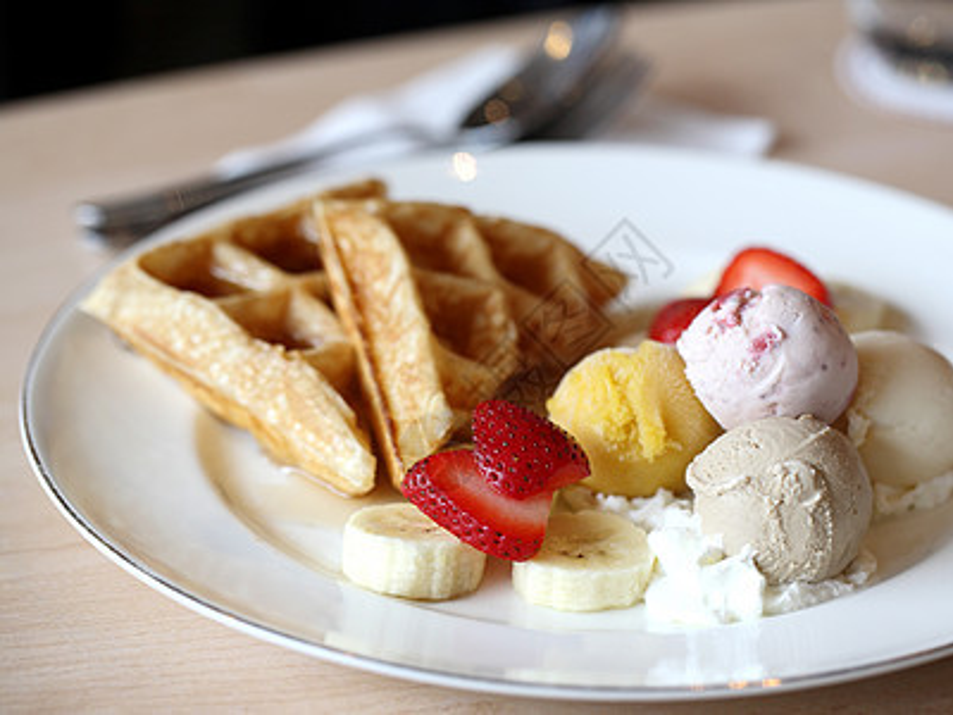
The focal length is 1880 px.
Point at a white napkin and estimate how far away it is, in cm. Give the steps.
Location: (465, 89)
Endpoints: (217, 165), (770, 122)
Size in pixels = sqrt((770 - 217)^2 + (165 - 122)^2) = 555 px
Physical size ≈ 20.5 cm
Depth = focal length * physical size / size in pixels = 1880 * 20.5 / 555 = 69.4 cm
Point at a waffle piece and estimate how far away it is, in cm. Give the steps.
Location: (253, 337)
Endpoints: (165, 244), (375, 475)
Size in pixels = sqrt((375 - 165)^2 + (475 - 244)^2) = 312 px
Physical size ≈ 8.4 cm
Depth = focal length * physical size / size in pixels = 1880 * 8.4 / 312 = 50.6 cm
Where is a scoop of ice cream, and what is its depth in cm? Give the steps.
Location: (768, 356)
Endpoints: (677, 349), (856, 365)
Size in pixels = sqrt((856 - 677)^2 + (365 - 349)^2) = 180 px
Physical size ≈ 4.3 cm
Depth = focal length * physical size / size in pixels = 1880 * 4.3 / 180 = 44.9 cm
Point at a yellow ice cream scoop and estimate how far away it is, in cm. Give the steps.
Location: (632, 418)
Endpoints: (582, 361), (684, 489)
Size in pixels = sqrt((684 - 582)^2 + (489 - 361)^2) = 164 px
Physical size ≈ 4.1 cm
Depth = focal length * physical size / size in pixels = 1880 * 4.1 / 164 = 47.0 cm
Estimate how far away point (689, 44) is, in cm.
76.9
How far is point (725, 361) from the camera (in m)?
0.453
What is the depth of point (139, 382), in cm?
50.8
